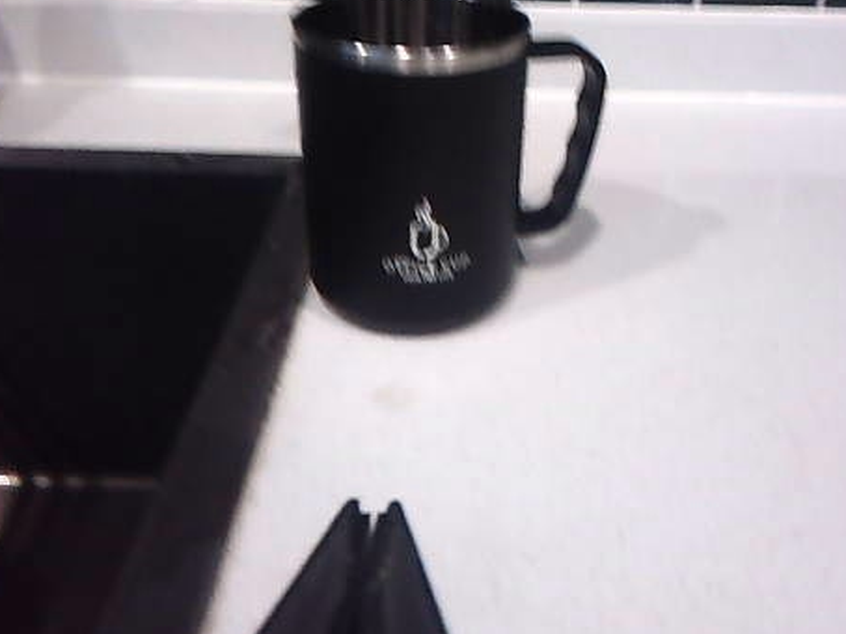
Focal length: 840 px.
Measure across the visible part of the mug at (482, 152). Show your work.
Real size ≈ 11.2 cm
Edges: (304, 165), (593, 144)
Size in the image = sqrt((593 - 304)^2 + (165 - 144)^2) = 290 px
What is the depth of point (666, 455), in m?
0.269
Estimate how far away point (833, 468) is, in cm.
26.5
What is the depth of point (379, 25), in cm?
33.7
